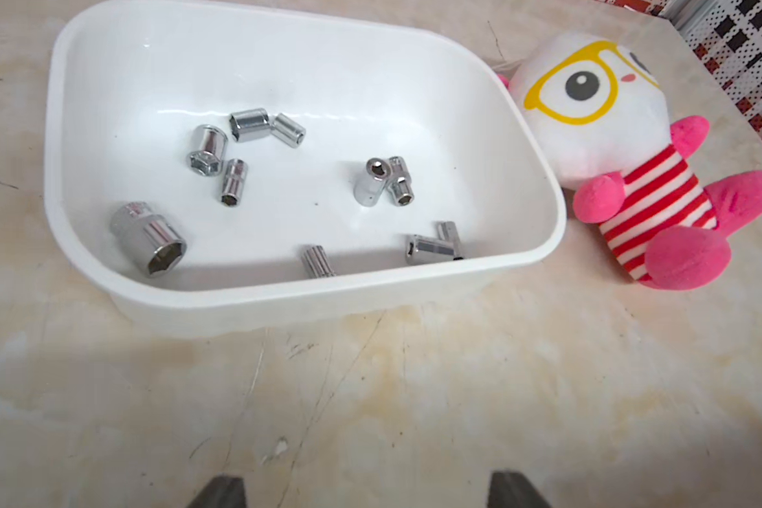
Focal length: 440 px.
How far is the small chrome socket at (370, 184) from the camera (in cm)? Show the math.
True span ≈ 2.9 cm
Edges: (360, 203), (384, 160)
Span in pixels = √((384 − 360)² + (203 − 160)²) = 49 px
Distance = focal length × true span ÷ span in pixels = 440 × 2.9 ÷ 49 = 26.0 cm
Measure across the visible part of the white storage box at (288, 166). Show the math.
True span ≈ 24.7 cm
Edges: (44, 166), (547, 166)
Span in pixels = 547 − 44 = 503 px
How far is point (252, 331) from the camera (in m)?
0.222
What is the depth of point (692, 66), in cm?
58.4
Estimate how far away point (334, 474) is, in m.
0.202
